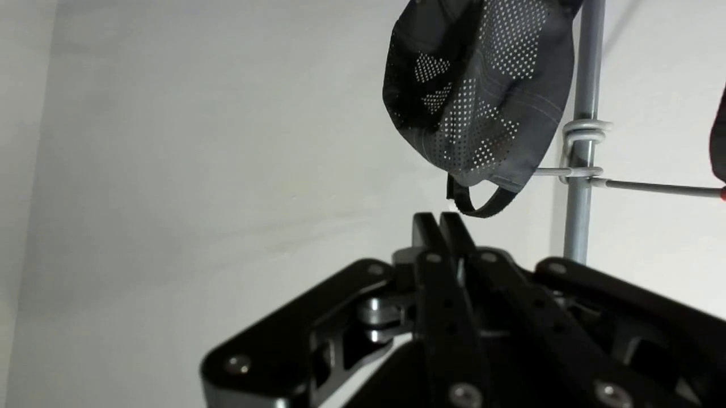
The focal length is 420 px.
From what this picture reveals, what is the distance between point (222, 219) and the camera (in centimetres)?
90.9

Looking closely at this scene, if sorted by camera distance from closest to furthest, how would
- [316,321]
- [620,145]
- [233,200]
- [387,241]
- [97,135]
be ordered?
[316,321] < [620,145] < [387,241] < [233,200] < [97,135]

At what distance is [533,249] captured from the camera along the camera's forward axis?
2.342ft

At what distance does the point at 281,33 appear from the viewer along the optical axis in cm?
88.4

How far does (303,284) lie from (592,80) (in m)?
0.609

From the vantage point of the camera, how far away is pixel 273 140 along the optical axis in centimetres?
87.8

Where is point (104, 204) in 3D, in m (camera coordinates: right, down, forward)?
(-0.640, -0.001, 1.021)

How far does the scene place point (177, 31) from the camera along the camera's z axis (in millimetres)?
973

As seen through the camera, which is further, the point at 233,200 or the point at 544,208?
the point at 233,200

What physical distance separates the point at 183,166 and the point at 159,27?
346 mm

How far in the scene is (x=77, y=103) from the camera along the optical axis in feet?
3.478

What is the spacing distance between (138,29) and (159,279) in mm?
604

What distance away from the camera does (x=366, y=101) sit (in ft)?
2.671

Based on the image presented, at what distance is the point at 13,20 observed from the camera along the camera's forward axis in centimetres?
101.6

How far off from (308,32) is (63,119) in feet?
2.311

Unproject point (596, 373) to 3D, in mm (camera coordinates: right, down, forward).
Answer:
(41, 30, 74)

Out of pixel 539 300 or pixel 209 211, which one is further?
pixel 209 211

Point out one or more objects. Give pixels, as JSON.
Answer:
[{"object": "mesh-backed cap", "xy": [482, 93]}]
